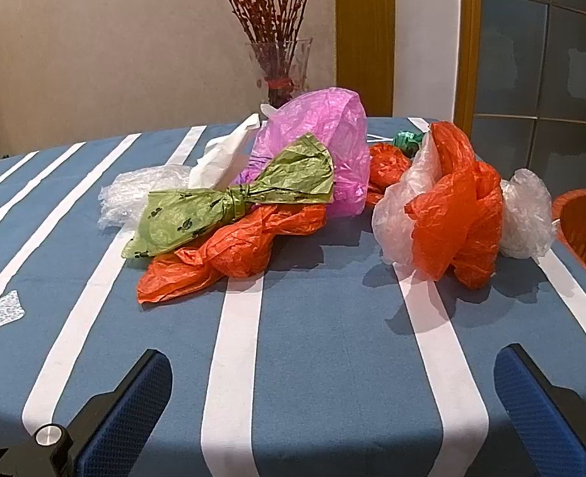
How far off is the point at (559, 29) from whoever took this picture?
Estimated at 1.119 meters.

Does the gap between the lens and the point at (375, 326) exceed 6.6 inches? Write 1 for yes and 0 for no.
1

